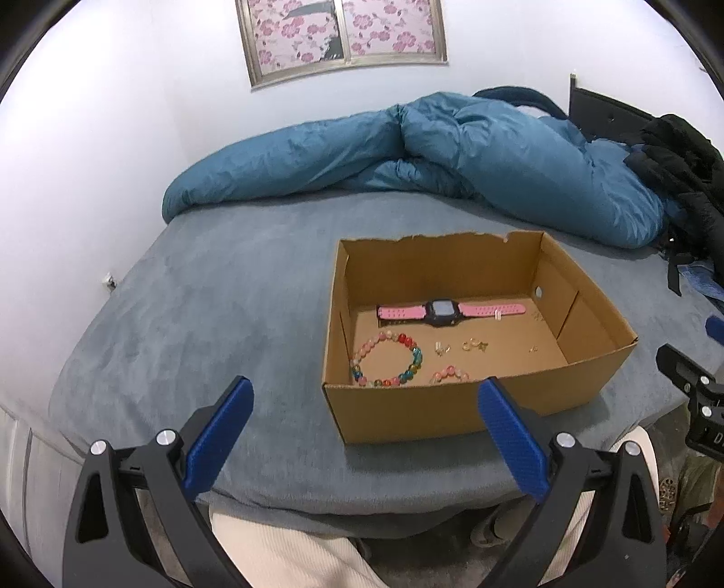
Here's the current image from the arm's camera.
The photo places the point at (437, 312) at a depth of 35.7 cm.
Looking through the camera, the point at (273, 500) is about 21.4 cm away.
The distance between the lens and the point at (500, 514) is 42.5 cm.
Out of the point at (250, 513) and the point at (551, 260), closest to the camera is the point at (250, 513).
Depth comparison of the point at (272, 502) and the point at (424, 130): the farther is the point at (424, 130).
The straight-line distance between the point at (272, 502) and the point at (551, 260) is 44.2 cm.
